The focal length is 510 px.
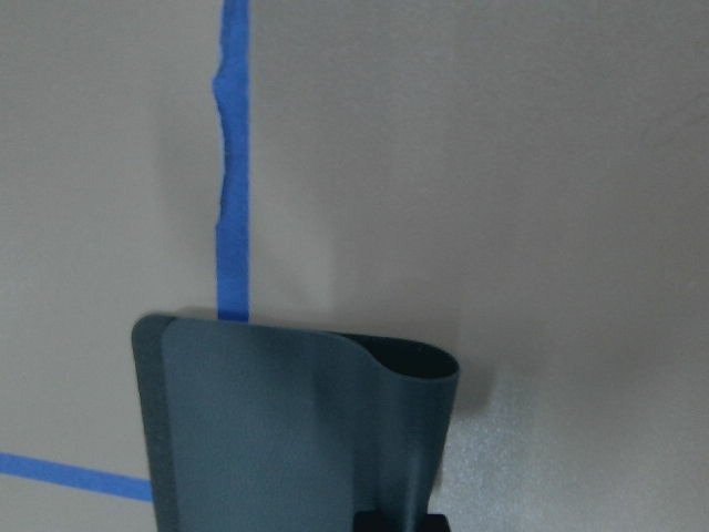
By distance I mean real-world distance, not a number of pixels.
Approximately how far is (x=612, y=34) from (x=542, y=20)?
17 millimetres

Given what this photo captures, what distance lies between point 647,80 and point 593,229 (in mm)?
38

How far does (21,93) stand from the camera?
0.151m

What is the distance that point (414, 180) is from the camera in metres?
0.140

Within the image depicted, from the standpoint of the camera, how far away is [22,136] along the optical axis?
0.155 metres

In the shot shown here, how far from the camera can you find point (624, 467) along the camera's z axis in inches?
6.23

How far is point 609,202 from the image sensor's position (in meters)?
0.133

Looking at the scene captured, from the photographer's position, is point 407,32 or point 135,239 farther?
point 135,239

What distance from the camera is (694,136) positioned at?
12.5 cm

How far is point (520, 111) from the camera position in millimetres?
129

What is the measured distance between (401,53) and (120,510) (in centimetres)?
19.6

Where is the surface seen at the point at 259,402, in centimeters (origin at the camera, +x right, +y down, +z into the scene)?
(-3.1, 4.5, 16.7)

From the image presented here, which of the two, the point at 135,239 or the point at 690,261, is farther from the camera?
the point at 135,239

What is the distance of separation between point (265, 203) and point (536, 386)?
9.8cm

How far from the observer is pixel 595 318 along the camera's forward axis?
0.144 meters

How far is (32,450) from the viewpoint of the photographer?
0.199 metres

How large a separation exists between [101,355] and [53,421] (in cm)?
4.0

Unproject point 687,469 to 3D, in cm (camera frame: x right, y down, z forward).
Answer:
(10.1, 6.2, 15.5)

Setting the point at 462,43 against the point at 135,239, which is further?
the point at 135,239

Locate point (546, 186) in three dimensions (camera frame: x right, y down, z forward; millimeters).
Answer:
(50, -20, 134)

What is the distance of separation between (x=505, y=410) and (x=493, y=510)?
4.0 centimetres
